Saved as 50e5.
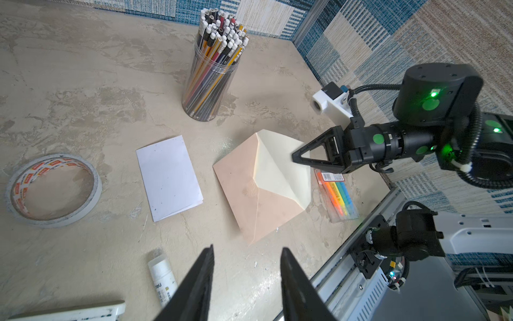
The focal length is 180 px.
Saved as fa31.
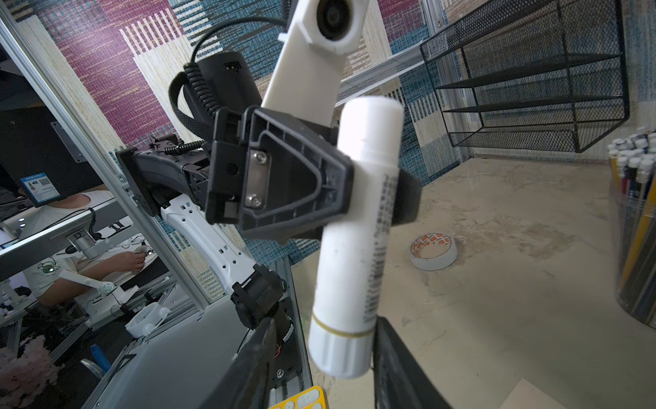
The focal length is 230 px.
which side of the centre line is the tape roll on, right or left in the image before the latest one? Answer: left
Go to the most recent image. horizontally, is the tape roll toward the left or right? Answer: right
